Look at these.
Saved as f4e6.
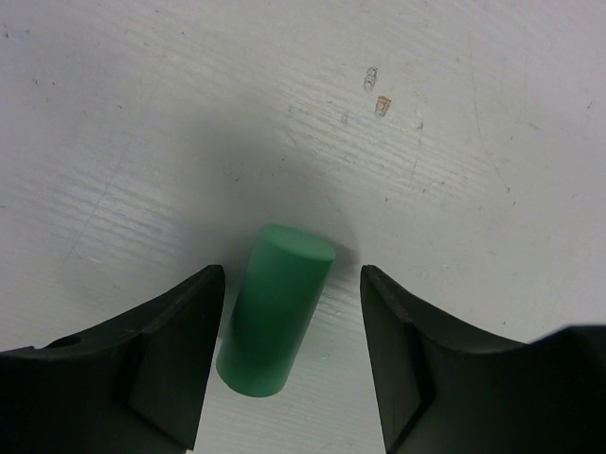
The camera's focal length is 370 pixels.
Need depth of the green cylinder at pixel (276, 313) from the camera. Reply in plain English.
The camera depth at the green cylinder at pixel (276, 313) is 0.131 m.

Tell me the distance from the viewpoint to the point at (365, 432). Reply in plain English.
Along the camera's viewing axis, the point at (365, 432) is 0.189 m out.

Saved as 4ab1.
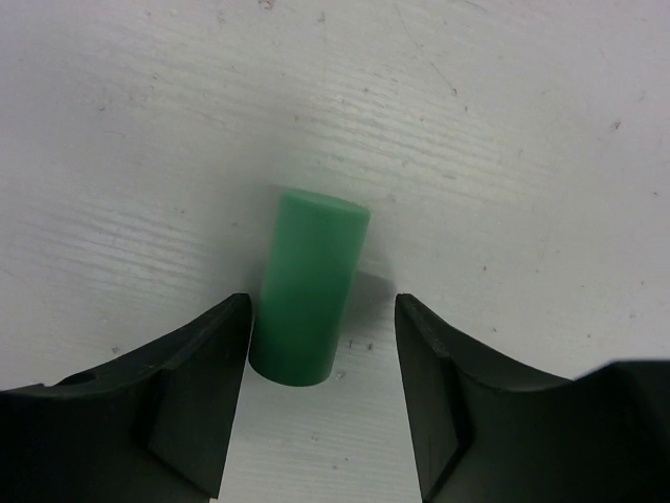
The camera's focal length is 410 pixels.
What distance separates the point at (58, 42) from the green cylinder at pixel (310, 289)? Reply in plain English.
The Euclidean distance from the point at (58, 42) to the green cylinder at pixel (310, 289) measures 0.105 m.

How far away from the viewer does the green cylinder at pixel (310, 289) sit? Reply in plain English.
The picture puts the green cylinder at pixel (310, 289) at a depth of 0.126 m.

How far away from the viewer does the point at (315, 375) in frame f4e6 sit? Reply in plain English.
The point at (315, 375) in frame f4e6 lies at roughly 0.173 m from the camera.

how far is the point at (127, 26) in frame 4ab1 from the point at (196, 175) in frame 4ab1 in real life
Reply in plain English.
distance from the point at (196, 175) in frame 4ab1 to the point at (127, 26) in frame 4ab1 is roughly 0.047 m

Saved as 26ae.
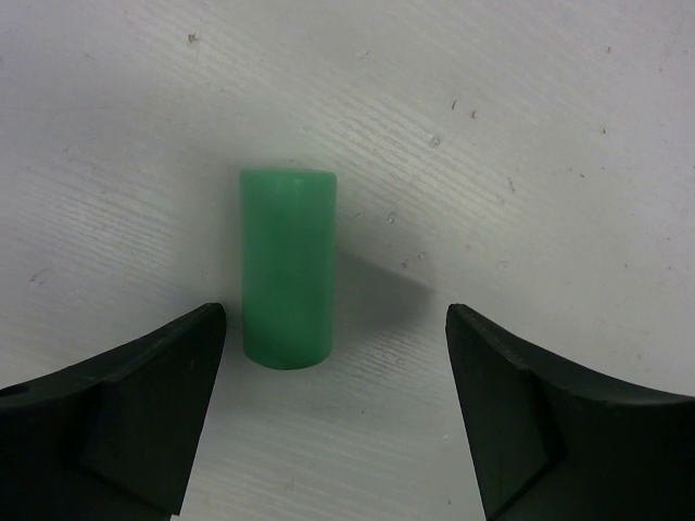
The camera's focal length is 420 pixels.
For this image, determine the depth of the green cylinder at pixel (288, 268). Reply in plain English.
The green cylinder at pixel (288, 268) is at a depth of 0.129 m.

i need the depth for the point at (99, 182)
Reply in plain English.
The range from the camera to the point at (99, 182) is 0.134 m.

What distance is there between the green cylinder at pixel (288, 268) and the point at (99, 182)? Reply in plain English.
A straight line from the green cylinder at pixel (288, 268) to the point at (99, 182) would be 0.067 m long.

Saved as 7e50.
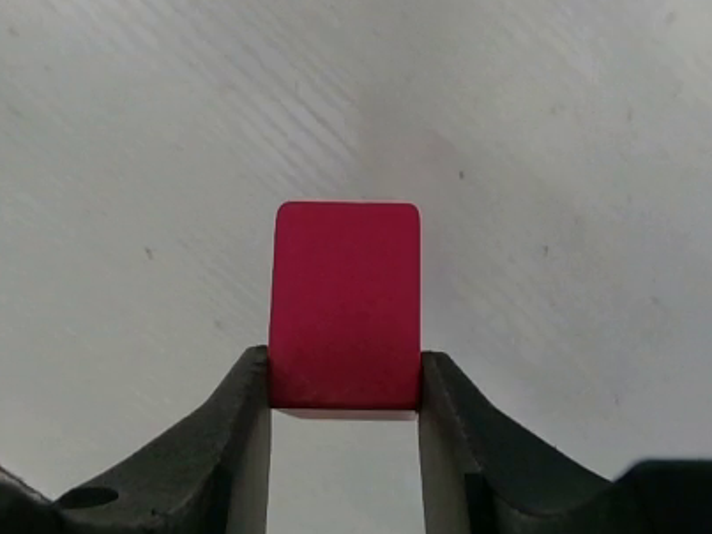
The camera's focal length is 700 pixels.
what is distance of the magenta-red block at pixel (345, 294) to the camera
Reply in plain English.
The picture puts the magenta-red block at pixel (345, 294) at a depth of 0.136 m.

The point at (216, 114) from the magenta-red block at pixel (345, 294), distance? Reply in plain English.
The real-world distance between the point at (216, 114) and the magenta-red block at pixel (345, 294) is approximately 0.090 m.

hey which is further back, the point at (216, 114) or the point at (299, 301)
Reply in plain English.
Comparing the point at (299, 301) and the point at (216, 114), the more distant object is the point at (216, 114).

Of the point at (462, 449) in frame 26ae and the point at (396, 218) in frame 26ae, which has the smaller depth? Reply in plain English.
Looking at the point at (462, 449) in frame 26ae and the point at (396, 218) in frame 26ae, what sits nearer the lens is the point at (396, 218) in frame 26ae.

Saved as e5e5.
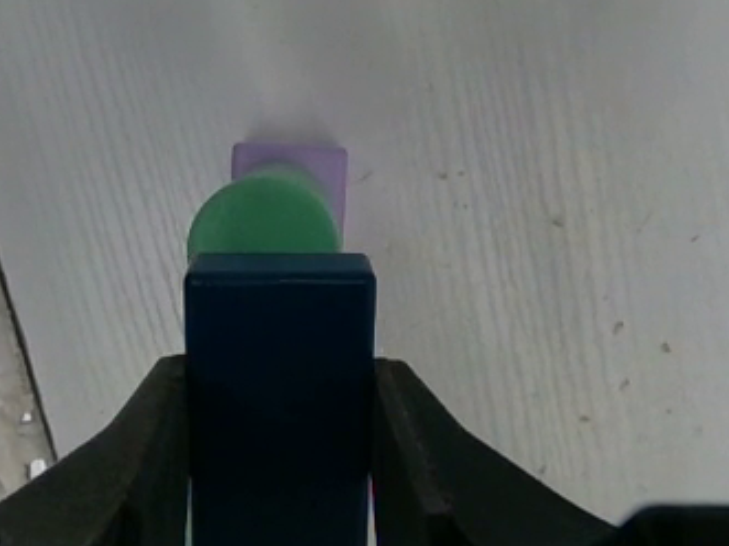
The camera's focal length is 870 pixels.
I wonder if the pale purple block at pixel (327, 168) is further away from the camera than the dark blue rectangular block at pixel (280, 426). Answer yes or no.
yes

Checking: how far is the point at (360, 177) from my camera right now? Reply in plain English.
The camera sees the point at (360, 177) at a depth of 0.249 m.

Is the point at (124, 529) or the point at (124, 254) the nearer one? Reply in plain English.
Checking the point at (124, 529) against the point at (124, 254), the one with less depth is the point at (124, 529).

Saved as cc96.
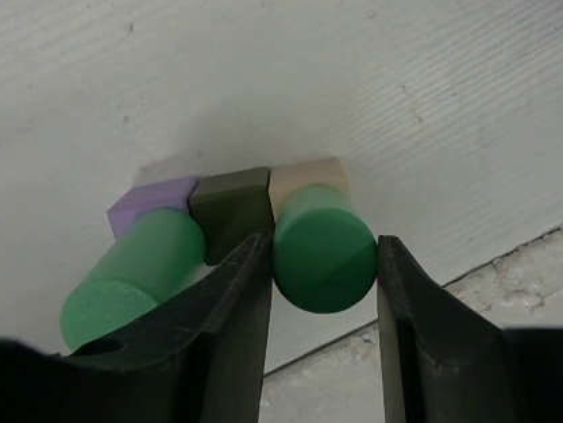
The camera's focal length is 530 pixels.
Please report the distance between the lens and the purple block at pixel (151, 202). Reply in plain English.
From the lens, the purple block at pixel (151, 202) is about 0.199 m away.

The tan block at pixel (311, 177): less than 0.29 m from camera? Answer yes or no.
yes

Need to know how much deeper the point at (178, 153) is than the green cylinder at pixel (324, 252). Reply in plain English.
The point at (178, 153) is farther from the camera than the green cylinder at pixel (324, 252) by 0.080 m.

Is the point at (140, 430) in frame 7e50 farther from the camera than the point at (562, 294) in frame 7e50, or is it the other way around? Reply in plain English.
Between the point at (140, 430) in frame 7e50 and the point at (562, 294) in frame 7e50, the more distant from the lens is the point at (140, 430) in frame 7e50.

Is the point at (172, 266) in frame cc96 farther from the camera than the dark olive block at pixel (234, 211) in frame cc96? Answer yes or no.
no

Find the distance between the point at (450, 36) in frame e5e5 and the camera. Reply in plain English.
The distance between the lens and the point at (450, 36) in frame e5e5 is 0.243 m.

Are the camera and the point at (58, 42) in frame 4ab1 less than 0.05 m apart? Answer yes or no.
no

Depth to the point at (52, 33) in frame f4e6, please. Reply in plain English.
The z-distance from the camera to the point at (52, 33) in frame f4e6 is 0.118 m.

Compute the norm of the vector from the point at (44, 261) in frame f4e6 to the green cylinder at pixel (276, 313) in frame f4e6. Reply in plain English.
The point at (44, 261) in frame f4e6 and the green cylinder at pixel (276, 313) in frame f4e6 sit about 0.091 m from each other.

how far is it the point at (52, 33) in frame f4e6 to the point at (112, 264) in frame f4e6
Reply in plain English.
The direct distance between the point at (52, 33) in frame f4e6 and the point at (112, 264) in frame f4e6 works out to 0.081 m.

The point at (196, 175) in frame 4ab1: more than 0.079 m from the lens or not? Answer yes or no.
yes

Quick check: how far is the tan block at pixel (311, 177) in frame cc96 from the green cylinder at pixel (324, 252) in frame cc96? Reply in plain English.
The actual distance between the tan block at pixel (311, 177) in frame cc96 and the green cylinder at pixel (324, 252) in frame cc96 is close to 0.058 m.

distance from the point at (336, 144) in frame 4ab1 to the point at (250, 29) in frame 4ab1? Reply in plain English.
Taking depth into account, the point at (336, 144) in frame 4ab1 and the point at (250, 29) in frame 4ab1 are 0.044 m apart.

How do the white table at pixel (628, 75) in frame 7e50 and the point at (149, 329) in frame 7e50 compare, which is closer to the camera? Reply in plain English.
Comparing how far the white table at pixel (628, 75) in frame 7e50 and the point at (149, 329) in frame 7e50 are from the camera, the nearer is the white table at pixel (628, 75) in frame 7e50.

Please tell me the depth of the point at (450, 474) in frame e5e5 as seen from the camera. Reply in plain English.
The point at (450, 474) in frame e5e5 has a depth from the camera of 0.092 m.

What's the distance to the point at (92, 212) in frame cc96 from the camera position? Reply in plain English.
From where the picture was taken, the point at (92, 212) in frame cc96 is about 0.231 m away.

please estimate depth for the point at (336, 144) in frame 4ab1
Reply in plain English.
The estimated depth of the point at (336, 144) in frame 4ab1 from the camera is 0.140 m.

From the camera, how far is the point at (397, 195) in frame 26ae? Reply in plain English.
Seen from the camera, the point at (397, 195) in frame 26ae lies at a depth of 0.151 m.

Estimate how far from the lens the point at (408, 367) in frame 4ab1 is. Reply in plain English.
Looking through the camera, the point at (408, 367) in frame 4ab1 is about 0.122 m away.

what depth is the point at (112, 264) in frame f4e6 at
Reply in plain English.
The range from the camera to the point at (112, 264) in frame f4e6 is 0.142 m.

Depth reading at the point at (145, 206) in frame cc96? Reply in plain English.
From where the picture was taken, the point at (145, 206) in frame cc96 is about 0.199 m away.

